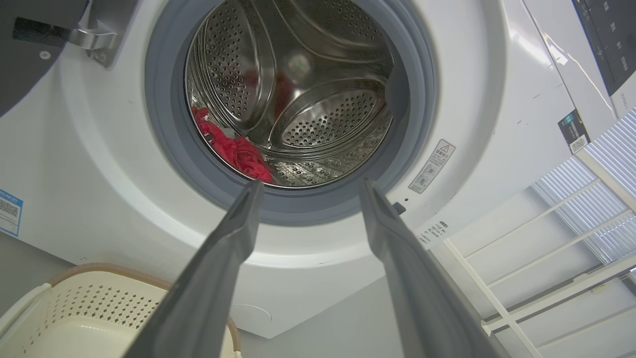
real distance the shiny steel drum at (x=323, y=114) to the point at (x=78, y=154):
54.2 cm
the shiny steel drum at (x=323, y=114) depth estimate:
70.9 cm
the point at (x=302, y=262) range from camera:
42.2 cm
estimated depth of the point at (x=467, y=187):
33.4 cm
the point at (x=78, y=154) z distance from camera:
29.4 cm
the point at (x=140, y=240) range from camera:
37.5 cm
